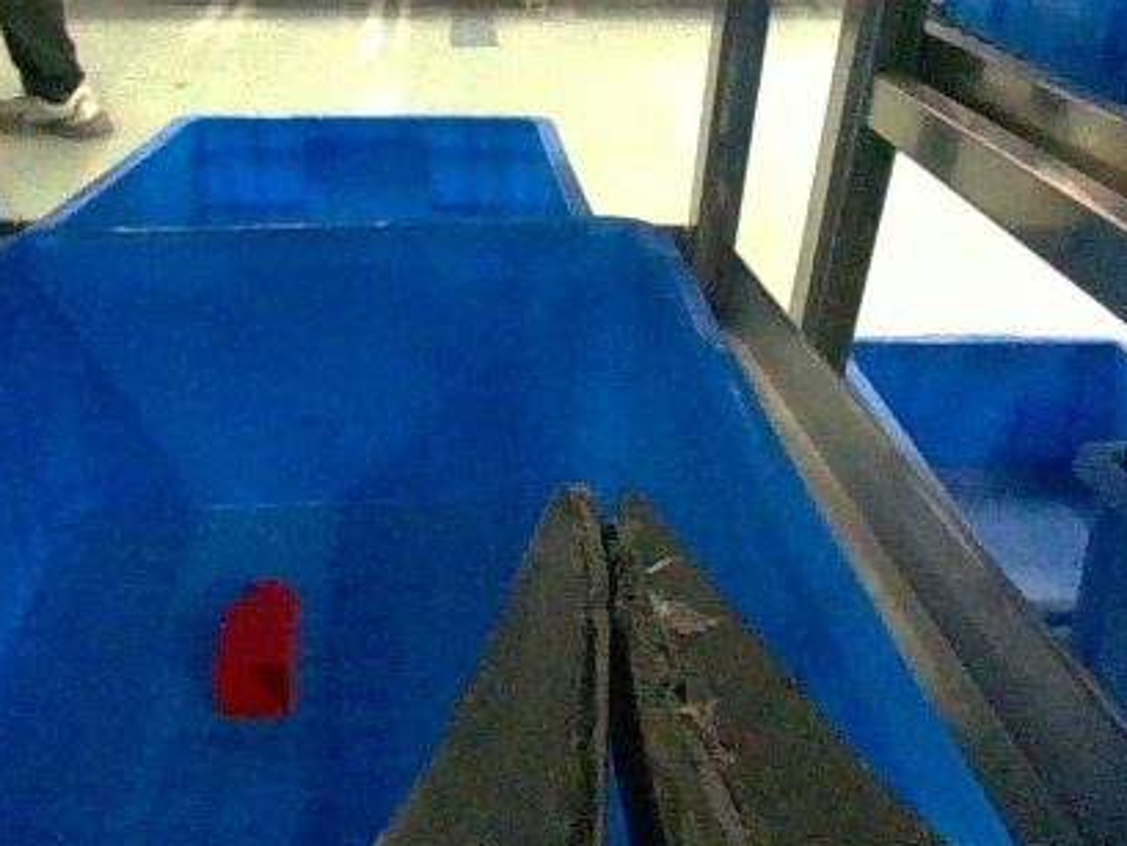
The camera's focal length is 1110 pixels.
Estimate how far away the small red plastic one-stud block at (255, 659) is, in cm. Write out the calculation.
Actual span ≈ 5.8 cm
Edge pixels: (253, 718), (258, 583)
Apparent span = √((258 - 253)² + (718 - 583)²) = 135 px
Depth = focal length · actual span / apparent span = 1110 · 5.8 / 135 = 47.7 cm
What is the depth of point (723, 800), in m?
0.070
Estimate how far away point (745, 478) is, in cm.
36.6
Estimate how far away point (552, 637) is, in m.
0.077
